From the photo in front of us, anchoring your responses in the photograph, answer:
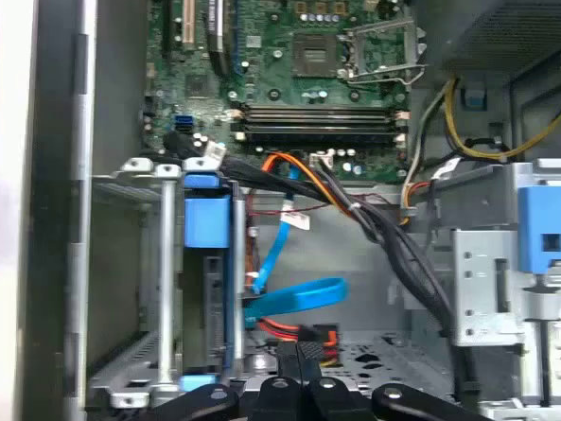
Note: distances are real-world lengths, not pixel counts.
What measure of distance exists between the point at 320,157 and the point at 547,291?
19.4 cm

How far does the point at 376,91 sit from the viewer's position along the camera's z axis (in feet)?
1.176

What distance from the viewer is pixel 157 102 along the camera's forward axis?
0.345 meters

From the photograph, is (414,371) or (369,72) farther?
(369,72)

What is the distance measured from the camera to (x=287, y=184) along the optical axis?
29.6cm

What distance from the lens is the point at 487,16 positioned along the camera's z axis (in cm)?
25.9

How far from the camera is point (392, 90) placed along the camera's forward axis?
14.12 inches

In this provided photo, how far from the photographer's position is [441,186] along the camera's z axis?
0.976ft

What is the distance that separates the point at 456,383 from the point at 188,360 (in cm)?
15.8

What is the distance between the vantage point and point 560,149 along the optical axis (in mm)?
313

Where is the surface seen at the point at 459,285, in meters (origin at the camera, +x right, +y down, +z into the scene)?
(0.098, 0.041, 0.205)

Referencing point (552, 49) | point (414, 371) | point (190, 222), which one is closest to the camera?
point (190, 222)

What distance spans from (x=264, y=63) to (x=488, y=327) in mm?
285

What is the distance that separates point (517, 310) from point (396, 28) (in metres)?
0.280

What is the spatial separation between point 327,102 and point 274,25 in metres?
0.091

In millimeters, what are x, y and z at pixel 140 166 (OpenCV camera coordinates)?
(-76, -24, 201)

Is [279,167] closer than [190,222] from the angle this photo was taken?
No

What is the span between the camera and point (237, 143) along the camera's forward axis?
348mm

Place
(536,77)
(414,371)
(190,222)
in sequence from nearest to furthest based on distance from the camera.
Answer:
(190,222) → (414,371) → (536,77)

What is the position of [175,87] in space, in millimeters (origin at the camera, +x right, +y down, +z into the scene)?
(-98, -115, 349)

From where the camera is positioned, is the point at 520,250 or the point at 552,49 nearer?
the point at 520,250

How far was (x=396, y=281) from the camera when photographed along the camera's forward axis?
1.199 ft

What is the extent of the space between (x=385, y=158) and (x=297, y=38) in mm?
142
